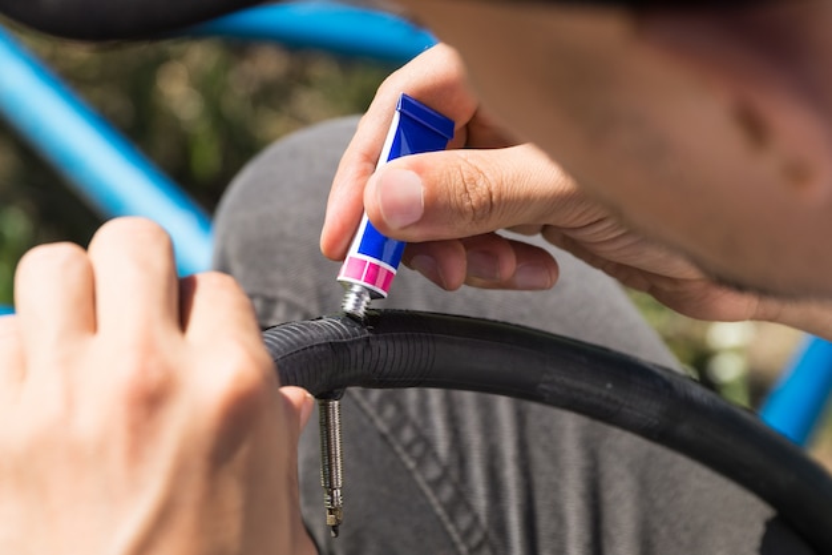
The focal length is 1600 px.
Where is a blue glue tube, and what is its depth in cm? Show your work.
Location: (372, 244)
Edges: (351, 313), (423, 105)
Size in the image = √((423 - 351)² + (313 - 105)²) = 220 px
Actual size ≈ 5.5 cm
Distance = focal length × actual size / size in the image = 1600 × 5.5 / 220 = 40.0 cm
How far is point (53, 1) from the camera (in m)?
0.423
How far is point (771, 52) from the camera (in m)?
0.271
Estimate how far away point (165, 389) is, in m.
0.299
